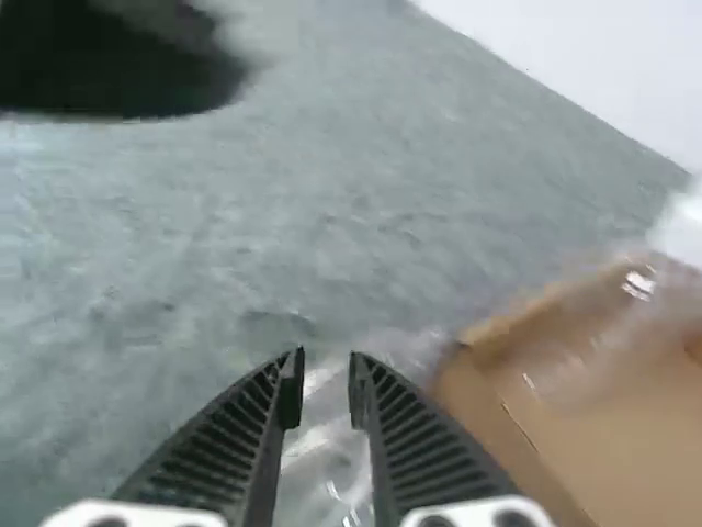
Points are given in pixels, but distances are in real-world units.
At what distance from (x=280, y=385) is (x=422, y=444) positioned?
0.036m

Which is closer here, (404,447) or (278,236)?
(404,447)

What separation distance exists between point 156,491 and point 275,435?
0.027 meters

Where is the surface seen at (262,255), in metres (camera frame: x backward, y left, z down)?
(-0.261, 0.051, -0.005)

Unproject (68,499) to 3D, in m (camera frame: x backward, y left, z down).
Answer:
(-0.187, 0.110, 0.089)

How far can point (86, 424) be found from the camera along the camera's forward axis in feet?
0.669

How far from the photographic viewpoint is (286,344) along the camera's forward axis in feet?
0.768

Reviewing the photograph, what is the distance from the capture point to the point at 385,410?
4.24 inches

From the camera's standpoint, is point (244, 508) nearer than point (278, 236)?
Yes

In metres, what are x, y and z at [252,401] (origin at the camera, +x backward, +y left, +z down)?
(-0.106, 0.023, 0.029)

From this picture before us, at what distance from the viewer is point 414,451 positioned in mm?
94

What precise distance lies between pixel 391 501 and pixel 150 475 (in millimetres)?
42

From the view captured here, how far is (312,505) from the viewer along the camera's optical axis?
7.89 inches

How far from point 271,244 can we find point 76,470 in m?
0.132

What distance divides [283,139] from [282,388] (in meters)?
0.225

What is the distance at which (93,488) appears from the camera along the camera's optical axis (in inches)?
7.51

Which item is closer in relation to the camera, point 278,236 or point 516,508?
point 516,508

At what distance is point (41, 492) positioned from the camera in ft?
0.616

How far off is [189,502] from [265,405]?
0.096ft

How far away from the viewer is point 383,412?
108 millimetres

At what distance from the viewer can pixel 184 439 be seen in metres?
0.094
